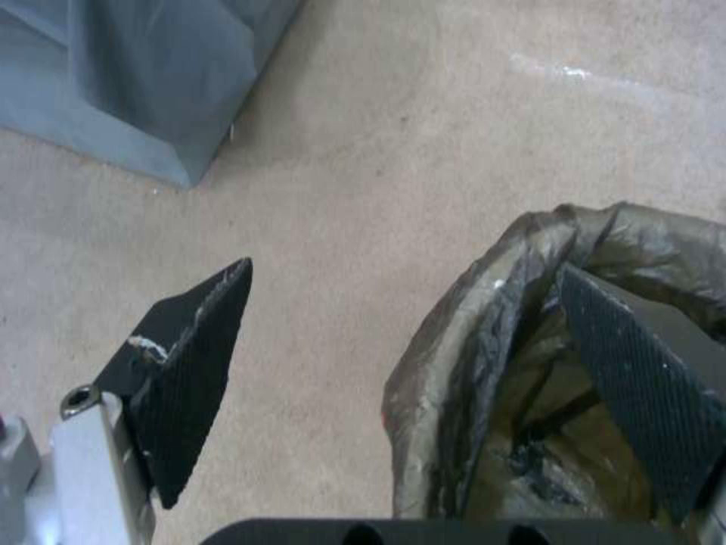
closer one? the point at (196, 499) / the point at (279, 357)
the point at (196, 499)
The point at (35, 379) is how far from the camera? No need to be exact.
44 cm
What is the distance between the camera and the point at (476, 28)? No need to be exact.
67 cm
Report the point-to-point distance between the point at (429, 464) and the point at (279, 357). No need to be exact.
33 cm
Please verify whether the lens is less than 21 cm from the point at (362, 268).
no
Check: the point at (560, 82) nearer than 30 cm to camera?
no
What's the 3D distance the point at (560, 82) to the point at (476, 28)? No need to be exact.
17 cm
